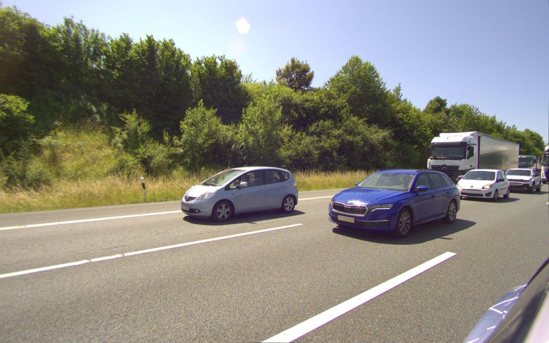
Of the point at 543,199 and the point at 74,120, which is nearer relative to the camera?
the point at 543,199

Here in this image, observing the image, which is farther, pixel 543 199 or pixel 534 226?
pixel 543 199

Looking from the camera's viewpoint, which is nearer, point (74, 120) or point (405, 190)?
point (405, 190)

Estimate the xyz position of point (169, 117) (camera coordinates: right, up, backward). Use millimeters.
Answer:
(-8099, 3917, -22794)

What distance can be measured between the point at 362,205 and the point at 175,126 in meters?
20.0

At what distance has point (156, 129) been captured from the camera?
21.6 meters

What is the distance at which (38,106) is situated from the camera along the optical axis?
705 inches

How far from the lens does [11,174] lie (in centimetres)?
1223

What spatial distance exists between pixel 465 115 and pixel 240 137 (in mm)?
61568

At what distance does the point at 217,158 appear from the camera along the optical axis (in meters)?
21.2

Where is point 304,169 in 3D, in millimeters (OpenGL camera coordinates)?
(2846, -122, -24089)

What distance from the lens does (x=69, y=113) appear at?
62.0ft

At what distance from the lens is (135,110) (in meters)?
21.5

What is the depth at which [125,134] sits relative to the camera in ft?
64.6

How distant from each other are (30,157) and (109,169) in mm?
3724

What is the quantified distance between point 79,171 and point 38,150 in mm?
3011

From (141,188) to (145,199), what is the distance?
799mm

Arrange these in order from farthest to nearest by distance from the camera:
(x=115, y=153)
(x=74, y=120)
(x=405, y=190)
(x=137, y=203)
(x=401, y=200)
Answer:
(x=74, y=120)
(x=115, y=153)
(x=137, y=203)
(x=405, y=190)
(x=401, y=200)

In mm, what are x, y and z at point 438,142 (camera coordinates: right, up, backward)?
(11886, 1761, -20153)

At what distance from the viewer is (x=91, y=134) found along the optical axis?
58.6 ft

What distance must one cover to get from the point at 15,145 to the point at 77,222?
34.0 feet

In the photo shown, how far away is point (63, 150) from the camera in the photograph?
1592cm

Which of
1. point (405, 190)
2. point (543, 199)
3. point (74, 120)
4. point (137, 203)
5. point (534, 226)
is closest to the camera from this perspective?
point (405, 190)
